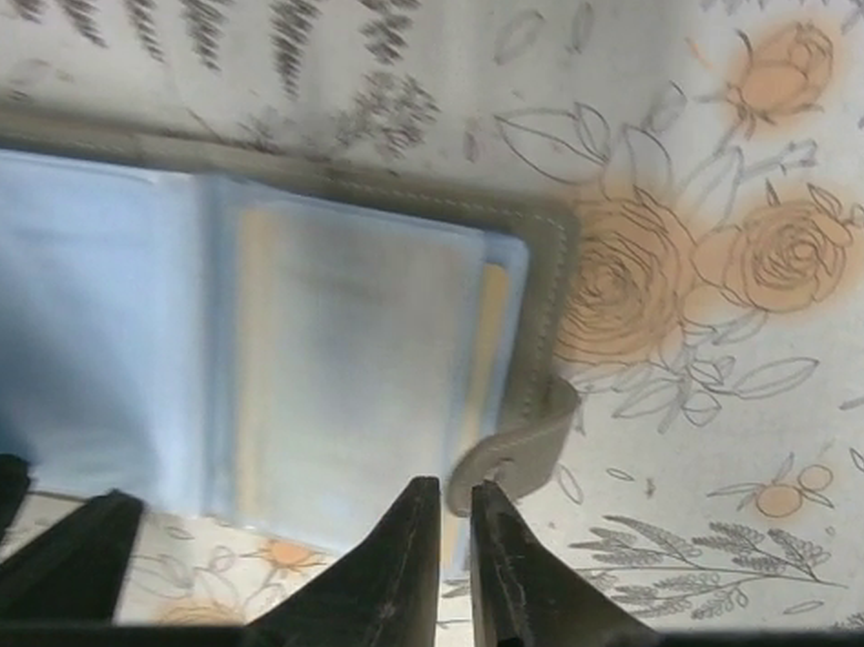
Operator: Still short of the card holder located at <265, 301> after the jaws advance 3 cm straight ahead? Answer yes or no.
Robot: yes
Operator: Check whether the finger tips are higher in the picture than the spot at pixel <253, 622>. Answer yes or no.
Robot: yes
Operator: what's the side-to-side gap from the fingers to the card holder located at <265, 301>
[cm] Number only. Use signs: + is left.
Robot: +4.5
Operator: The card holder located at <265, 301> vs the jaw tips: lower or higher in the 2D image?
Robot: higher
